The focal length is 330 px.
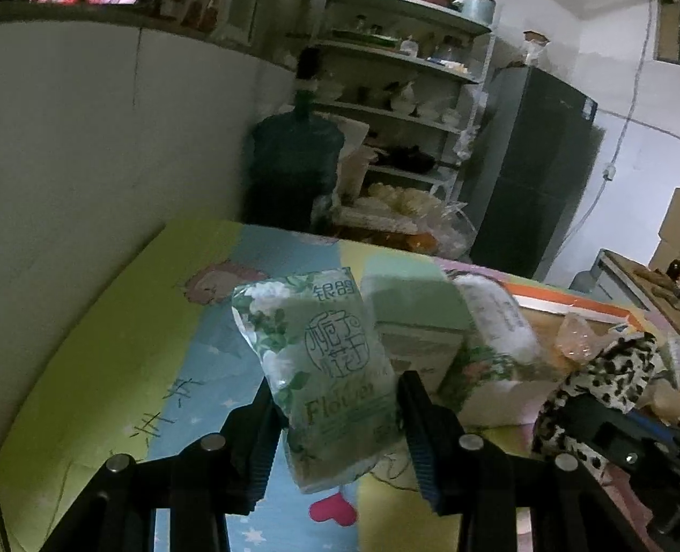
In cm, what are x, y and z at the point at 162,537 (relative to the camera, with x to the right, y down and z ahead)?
(-9.4, 13.5, 11.2)

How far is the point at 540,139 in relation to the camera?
1542mm

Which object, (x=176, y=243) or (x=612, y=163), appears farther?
(x=612, y=163)

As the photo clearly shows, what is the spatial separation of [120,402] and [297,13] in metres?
2.13

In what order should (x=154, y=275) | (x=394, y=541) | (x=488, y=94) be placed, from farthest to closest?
(x=488, y=94) > (x=154, y=275) > (x=394, y=541)

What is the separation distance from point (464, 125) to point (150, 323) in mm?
1966

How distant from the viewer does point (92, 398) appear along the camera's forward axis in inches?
6.70

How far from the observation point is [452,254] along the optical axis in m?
1.09

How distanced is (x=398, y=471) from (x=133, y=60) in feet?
1.42

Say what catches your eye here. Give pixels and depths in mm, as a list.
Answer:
- green floral tissue pack (318,375): 101 mm
- cartoon-print table (95,365): 194 mm

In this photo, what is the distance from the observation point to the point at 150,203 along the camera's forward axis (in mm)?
370

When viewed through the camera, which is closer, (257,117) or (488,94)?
(257,117)

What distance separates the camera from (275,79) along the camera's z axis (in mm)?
990

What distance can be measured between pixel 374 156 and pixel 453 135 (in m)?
0.80

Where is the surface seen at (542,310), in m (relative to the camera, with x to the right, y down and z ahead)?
(0.260, 0.041, 0.364)

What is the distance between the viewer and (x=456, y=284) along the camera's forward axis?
27.2 centimetres

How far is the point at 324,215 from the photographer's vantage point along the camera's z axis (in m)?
0.97

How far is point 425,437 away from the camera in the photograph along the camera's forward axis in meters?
0.08
